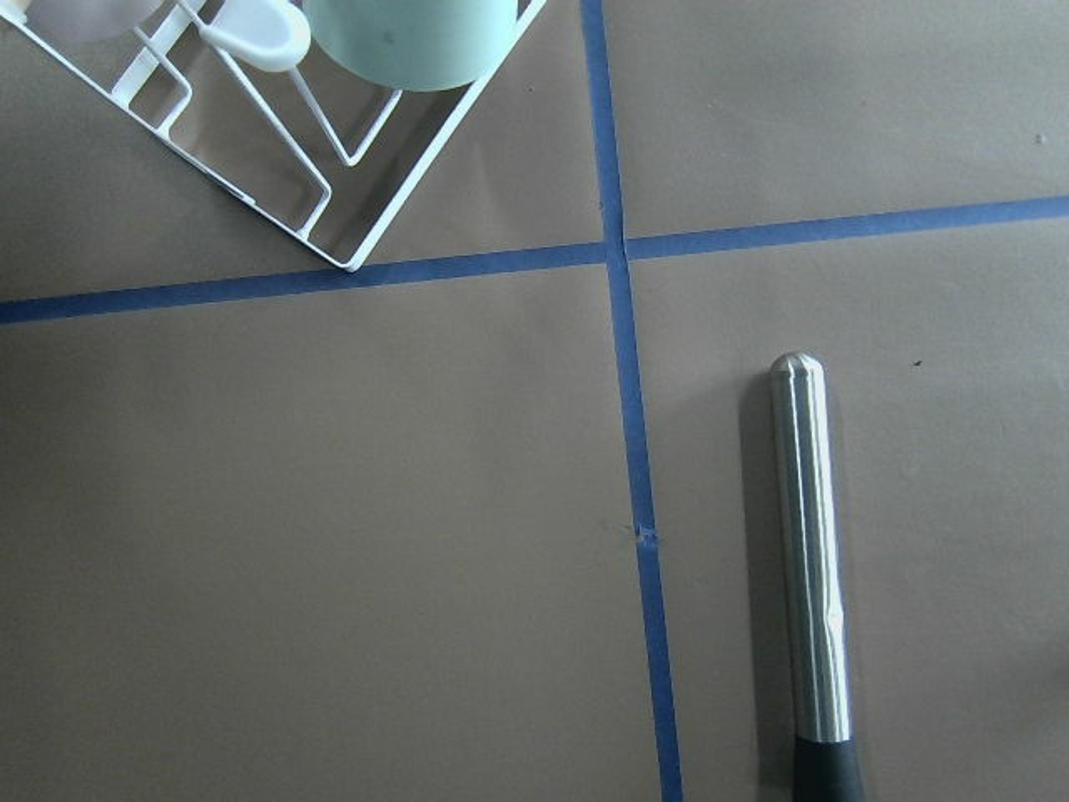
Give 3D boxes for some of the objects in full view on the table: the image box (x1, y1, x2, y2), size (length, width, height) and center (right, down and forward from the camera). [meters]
silver metal utensil handle: [770, 353, 854, 744], [0.170, 0.026, 0.022], [0.123, 0.065, 0.352] m

